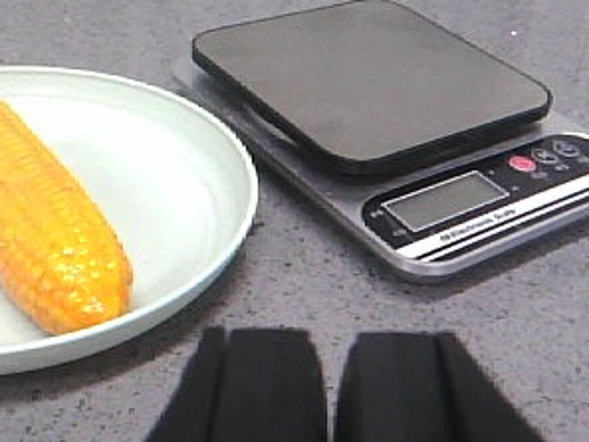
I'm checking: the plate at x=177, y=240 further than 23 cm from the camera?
yes
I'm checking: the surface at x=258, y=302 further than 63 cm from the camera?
no
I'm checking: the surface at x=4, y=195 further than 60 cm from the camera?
no
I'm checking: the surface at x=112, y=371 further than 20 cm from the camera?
yes
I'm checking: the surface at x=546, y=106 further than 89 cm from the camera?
no
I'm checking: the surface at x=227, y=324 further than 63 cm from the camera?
no
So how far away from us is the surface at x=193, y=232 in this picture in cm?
39.7 cm
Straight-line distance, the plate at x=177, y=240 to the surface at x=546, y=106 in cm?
19.0 cm
